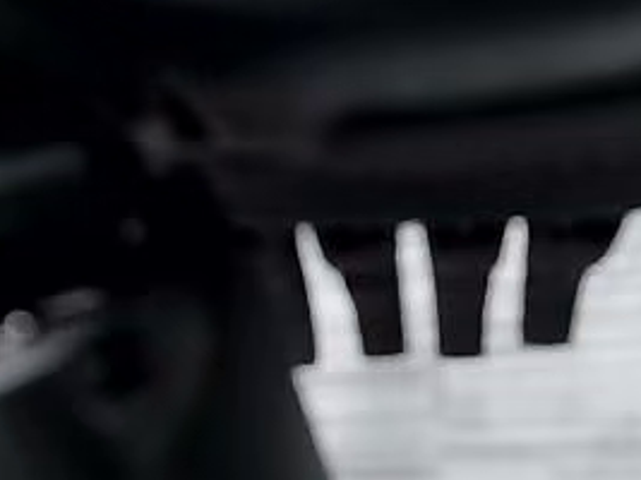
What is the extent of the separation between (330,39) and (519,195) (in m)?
0.028

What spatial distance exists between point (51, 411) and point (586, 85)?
4.8 centimetres

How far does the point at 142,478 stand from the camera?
0.063 metres

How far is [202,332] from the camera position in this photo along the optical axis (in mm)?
68

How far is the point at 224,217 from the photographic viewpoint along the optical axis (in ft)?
0.242

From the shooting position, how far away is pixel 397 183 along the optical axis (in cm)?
6.9

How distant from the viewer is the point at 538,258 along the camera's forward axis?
0.139 m

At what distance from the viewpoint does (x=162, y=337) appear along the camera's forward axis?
0.065 m

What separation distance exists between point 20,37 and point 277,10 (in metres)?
0.016

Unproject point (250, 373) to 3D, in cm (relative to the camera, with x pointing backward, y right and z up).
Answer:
(-7.2, -0.7, -1.3)

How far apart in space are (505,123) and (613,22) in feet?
0.036

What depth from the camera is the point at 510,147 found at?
61 mm

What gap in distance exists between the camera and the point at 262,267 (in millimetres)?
80

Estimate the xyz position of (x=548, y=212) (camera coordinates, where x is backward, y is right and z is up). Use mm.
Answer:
(-75, 24, 3)

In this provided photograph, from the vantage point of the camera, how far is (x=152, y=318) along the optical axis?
2.56 inches

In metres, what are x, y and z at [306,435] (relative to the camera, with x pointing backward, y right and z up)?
(-0.080, -0.002, -0.022)
